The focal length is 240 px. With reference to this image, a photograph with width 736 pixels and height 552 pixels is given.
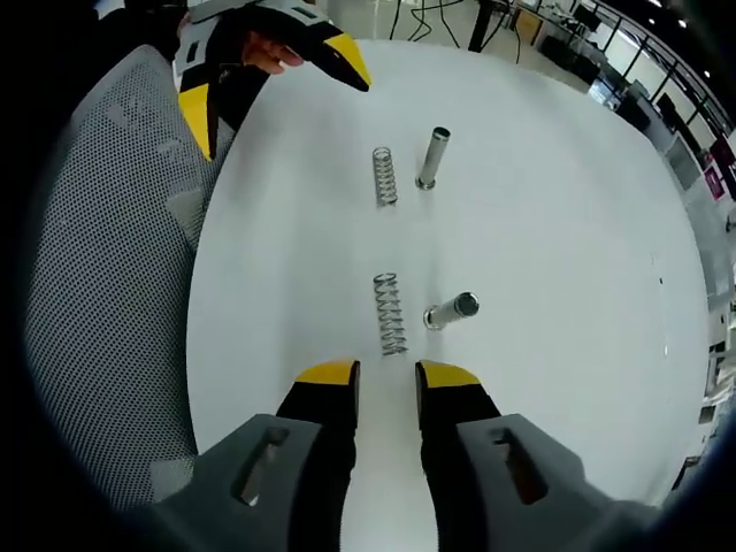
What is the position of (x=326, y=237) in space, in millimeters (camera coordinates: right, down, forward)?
(-36, -22, 171)

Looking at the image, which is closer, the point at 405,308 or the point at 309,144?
the point at 405,308

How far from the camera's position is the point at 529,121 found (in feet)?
0.87

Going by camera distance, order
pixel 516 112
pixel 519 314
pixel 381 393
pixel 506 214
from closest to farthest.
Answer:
pixel 381 393
pixel 519 314
pixel 506 214
pixel 516 112

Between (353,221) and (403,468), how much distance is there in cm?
17.6

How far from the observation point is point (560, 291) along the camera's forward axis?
16.9 centimetres

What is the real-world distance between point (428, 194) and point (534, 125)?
25.6cm

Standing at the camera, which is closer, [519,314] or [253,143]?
[519,314]

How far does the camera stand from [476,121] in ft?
0.81

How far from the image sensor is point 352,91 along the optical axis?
252 millimetres

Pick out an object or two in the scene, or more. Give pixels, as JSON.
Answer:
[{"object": "mesh chair seat", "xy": [128, 289]}]

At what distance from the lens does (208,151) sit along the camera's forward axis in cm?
9.2

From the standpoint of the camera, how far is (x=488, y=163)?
21.7 cm

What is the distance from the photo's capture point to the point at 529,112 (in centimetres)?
27.7

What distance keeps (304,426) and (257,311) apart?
0.344 feet

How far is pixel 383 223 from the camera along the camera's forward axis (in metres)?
0.18

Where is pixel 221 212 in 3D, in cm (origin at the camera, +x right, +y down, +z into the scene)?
(-13.3, -4.8, 17.6)

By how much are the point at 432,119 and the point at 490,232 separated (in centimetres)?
15.5
